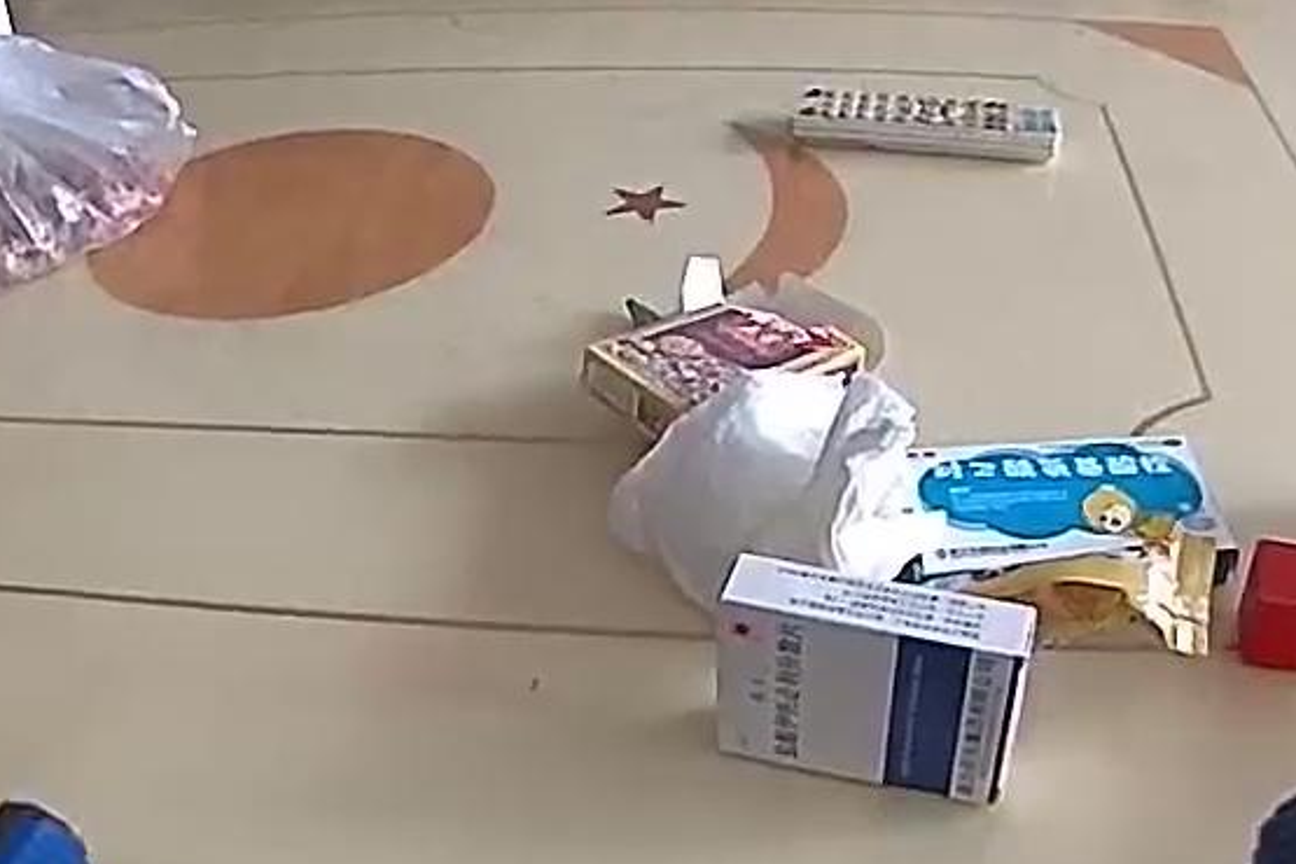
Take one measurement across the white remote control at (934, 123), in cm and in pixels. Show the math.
Actual size ≈ 13.9 cm
Endpoints: (794, 109), (1059, 136)
Size in pixels = √((1059 - 794)² + (136 - 109)²) = 266 px
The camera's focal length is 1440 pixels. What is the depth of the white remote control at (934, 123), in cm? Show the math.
Depth = focal length · actual size / size in pixels = 1440 · 13.9 / 266 = 75.2 cm
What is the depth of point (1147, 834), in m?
0.39
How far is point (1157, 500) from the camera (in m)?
0.48
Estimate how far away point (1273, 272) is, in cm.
64.1
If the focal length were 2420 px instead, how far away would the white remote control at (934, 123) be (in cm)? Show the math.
Depth = focal length · actual size / size in pixels = 2420 · 13.9 / 266 = 126.5 cm
